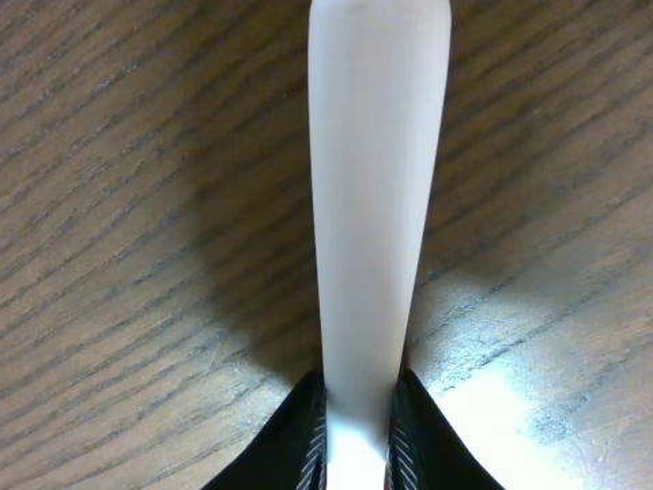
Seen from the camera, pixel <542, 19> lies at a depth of 7 cm.
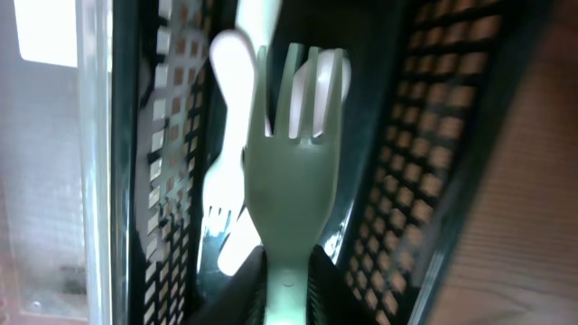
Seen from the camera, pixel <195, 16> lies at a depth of 13 cm.
